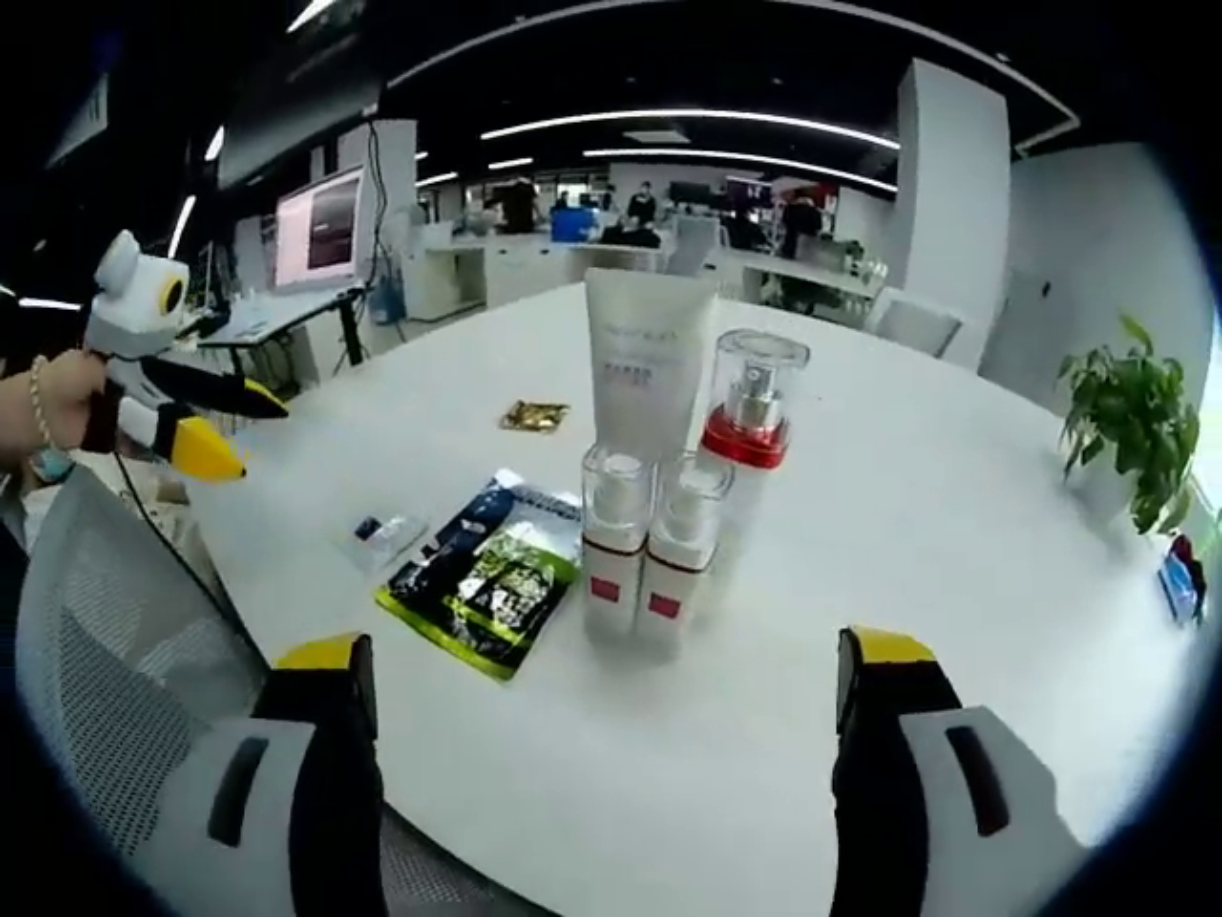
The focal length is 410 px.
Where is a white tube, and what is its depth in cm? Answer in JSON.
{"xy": [652, 319], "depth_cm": 16.9}
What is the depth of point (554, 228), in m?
2.537
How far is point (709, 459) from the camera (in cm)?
16.5
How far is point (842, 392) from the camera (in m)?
0.534
